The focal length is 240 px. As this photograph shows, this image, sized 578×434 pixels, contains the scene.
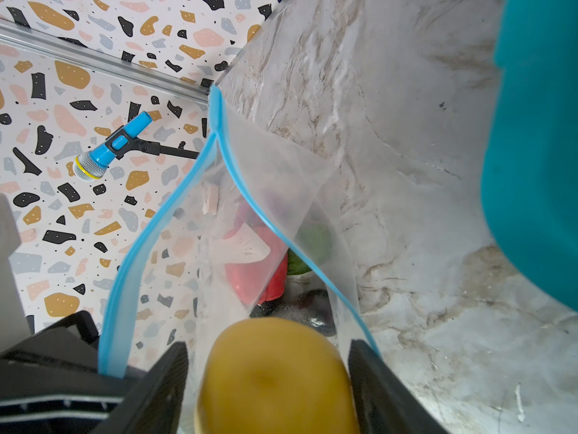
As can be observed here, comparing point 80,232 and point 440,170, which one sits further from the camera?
point 80,232

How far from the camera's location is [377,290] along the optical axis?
0.734 feet

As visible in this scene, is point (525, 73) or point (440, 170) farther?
point (440, 170)

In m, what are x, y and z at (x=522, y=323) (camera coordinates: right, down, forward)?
(0.133, 0.057, 0.152)

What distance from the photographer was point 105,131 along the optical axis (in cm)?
56.5

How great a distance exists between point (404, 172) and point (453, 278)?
0.083 metres

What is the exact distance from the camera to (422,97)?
0.202m

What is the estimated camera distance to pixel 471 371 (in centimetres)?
16.9

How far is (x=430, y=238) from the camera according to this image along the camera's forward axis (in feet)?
0.631

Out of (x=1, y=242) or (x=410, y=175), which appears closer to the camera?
(x=1, y=242)

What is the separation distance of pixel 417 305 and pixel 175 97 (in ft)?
2.376

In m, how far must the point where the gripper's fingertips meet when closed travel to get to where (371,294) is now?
0.159

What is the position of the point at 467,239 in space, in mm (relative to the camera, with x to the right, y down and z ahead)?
(119, 14, 174)

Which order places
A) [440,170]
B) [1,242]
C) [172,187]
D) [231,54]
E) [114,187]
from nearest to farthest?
[1,242]
[440,170]
[231,54]
[114,187]
[172,187]

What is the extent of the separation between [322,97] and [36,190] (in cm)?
64.4

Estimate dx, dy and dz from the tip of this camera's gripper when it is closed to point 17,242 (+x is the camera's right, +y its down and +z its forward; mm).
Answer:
(-121, -38, 11)

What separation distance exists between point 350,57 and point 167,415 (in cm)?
30.3

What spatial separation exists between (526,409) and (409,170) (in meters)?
0.151

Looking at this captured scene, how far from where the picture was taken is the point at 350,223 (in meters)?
0.250

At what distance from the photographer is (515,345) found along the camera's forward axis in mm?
154

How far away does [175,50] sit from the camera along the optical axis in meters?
0.527

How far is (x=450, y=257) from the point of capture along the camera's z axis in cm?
18.2

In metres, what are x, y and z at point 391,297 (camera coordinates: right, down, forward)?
(0.085, 0.063, 0.213)

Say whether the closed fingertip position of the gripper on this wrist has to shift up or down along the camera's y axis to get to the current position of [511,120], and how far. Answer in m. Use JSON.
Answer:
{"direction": "up", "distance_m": 0.076}

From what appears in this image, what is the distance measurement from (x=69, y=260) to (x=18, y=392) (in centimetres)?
62.0

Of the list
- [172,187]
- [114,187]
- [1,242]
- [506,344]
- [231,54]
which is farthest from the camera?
[172,187]

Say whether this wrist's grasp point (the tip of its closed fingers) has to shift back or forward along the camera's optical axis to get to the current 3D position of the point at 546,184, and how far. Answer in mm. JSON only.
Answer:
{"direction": "back", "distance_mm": 23}
